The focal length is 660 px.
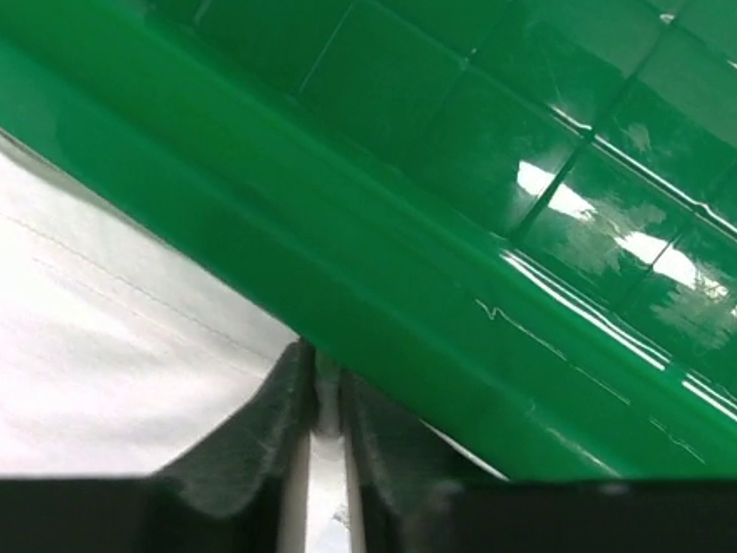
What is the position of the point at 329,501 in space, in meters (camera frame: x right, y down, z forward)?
(-0.010, 0.055, 0.161)

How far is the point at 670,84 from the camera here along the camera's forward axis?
0.427 ft

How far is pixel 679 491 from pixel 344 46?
0.393ft

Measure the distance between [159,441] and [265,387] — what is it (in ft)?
0.214

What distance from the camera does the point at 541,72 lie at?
13.3 centimetres

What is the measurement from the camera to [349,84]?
13.8cm

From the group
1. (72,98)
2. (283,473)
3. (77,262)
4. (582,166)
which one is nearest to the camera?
(283,473)

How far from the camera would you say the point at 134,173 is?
112 millimetres

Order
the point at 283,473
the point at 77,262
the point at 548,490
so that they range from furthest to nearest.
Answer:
1. the point at 77,262
2. the point at 283,473
3. the point at 548,490

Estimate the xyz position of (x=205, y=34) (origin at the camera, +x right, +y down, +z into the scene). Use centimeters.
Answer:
(-3.5, -5.2, 13.9)

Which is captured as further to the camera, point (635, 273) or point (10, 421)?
point (10, 421)

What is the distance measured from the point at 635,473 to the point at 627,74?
0.076 metres

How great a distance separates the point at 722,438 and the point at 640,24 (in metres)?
0.083

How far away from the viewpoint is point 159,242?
15.3 centimetres

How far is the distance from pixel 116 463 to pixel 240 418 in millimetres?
86

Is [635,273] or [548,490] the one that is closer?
[548,490]

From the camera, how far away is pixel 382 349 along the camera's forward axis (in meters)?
0.116

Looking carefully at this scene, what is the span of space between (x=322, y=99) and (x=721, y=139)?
80 millimetres

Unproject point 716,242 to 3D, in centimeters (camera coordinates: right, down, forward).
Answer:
(7.0, -0.7, 13.5)

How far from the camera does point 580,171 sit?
0.136m

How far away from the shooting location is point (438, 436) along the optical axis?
0.092 metres

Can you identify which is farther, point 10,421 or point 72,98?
point 10,421

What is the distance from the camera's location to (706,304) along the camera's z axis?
138mm
